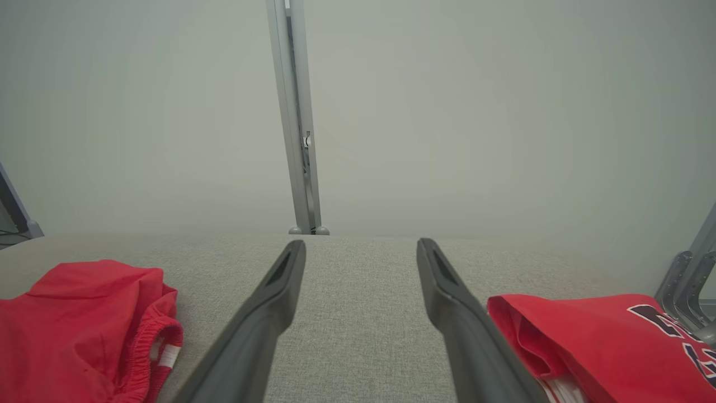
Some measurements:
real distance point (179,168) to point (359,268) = 66.2 cm
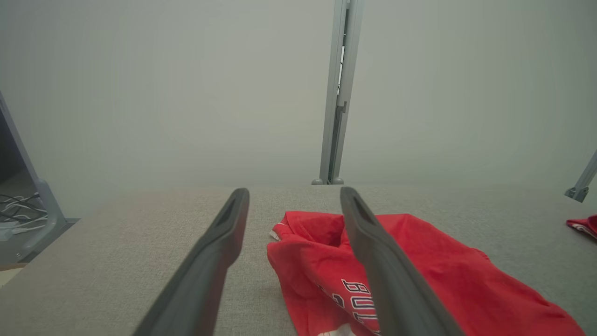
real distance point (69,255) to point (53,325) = 12.4 cm
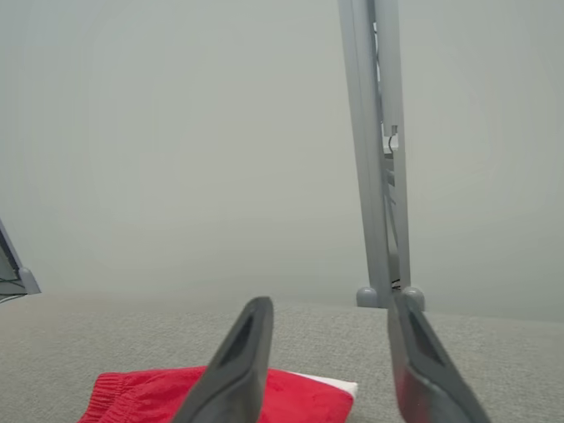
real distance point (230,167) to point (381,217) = 27.8 cm
